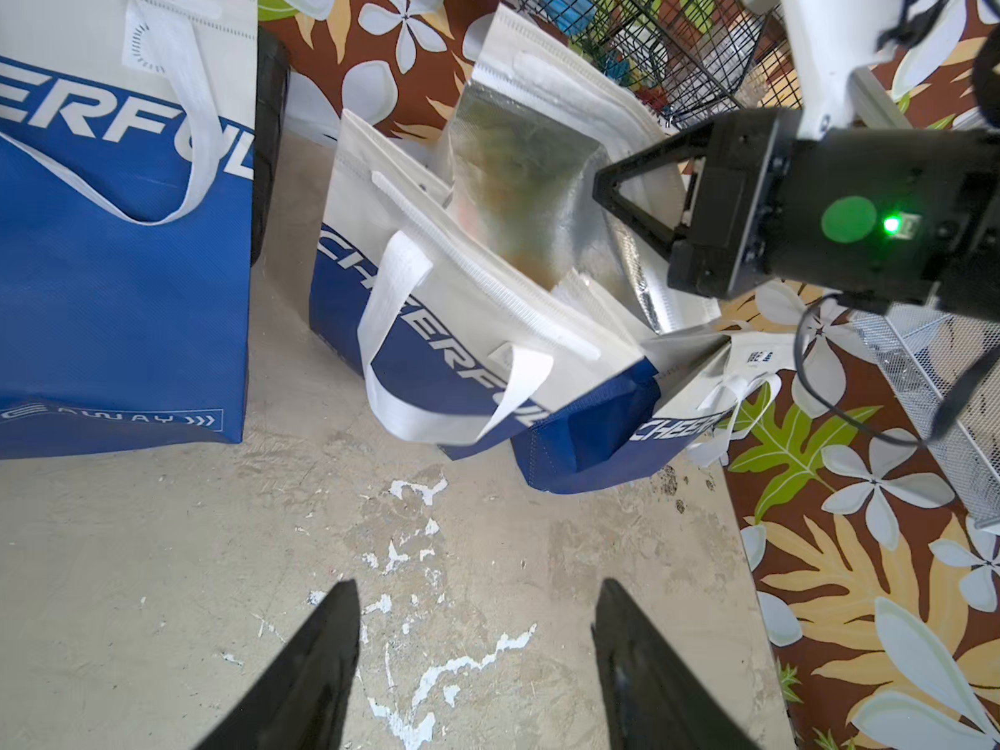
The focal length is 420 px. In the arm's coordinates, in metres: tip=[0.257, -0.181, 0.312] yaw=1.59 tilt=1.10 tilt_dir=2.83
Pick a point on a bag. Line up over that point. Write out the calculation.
Bag: at (68, 196)
Where the gripper would land: (268, 626)
Offset right in the image ~ -0.159 m
Offset up in the image ~ 0.171 m
Image right, in the arm's axes = (cos(yaw), sin(yaw)) = (cos(1.59), sin(1.59)) = (-0.019, 1.000)
Image up, in the arm's axes = (-sin(yaw), cos(yaw)) = (-1.000, -0.019)
Move = offset right * image right + offset up * image up = -0.159 * (-0.019, 1.000) + 0.171 * (-1.000, -0.019) = (-0.168, -0.162) m
Goal = tip + move = (0.257, -0.181) + (-0.168, -0.162) = (0.089, -0.343) m
Length of the move = sqrt((-0.168)**2 + (-0.162)**2) = 0.233 m
Lined up to begin with (within 0.02 m)? 0.233 >= 0.02, so no
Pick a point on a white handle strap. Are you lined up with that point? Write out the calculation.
White handle strap: at (180, 74)
Where the gripper would land: (268, 626)
Offset right in the image ~ -0.132 m
Offset up in the image ~ 0.241 m
Image right, in the arm's axes = (cos(yaw), sin(yaw)) = (cos(1.59), sin(1.59)) = (-0.019, 1.000)
Image up, in the arm's axes = (-sin(yaw), cos(yaw)) = (-1.000, -0.019)
Move = offset right * image right + offset up * image up = -0.132 * (-0.019, 1.000) + 0.241 * (-1.000, -0.019) = (-0.238, -0.137) m
Goal = tip + move = (0.257, -0.181) + (-0.238, -0.137) = (0.019, -0.318) m
Length of the move = sqrt((-0.238)**2 + (-0.137)**2) = 0.275 m
Lined up (within 0.02 m)? 0.275 >= 0.02, so no
